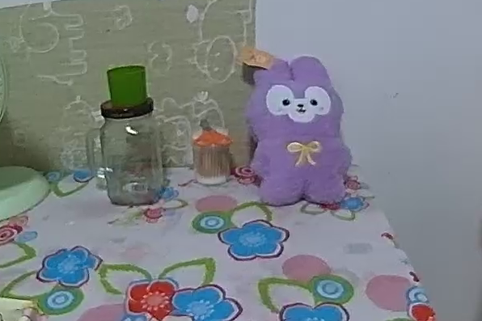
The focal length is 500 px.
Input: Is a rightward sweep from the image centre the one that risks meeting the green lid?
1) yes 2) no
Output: 2)
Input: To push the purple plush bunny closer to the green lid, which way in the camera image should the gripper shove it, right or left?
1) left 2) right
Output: 1)
